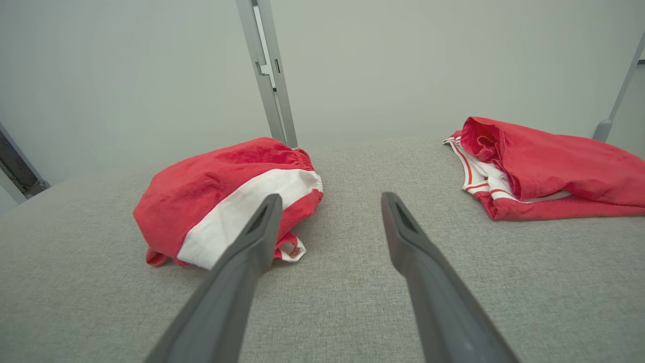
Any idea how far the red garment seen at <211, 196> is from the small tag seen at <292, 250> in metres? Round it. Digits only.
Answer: 0.09
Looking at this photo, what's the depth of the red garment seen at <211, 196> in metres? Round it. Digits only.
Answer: 0.21
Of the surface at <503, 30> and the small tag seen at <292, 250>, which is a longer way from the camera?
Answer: surface at <503, 30>
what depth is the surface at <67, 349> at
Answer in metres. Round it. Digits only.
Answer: 0.20
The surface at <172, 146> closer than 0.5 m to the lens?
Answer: no
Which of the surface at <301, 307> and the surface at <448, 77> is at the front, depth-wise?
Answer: surface at <301, 307>
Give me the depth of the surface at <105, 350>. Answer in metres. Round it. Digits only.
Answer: 0.19
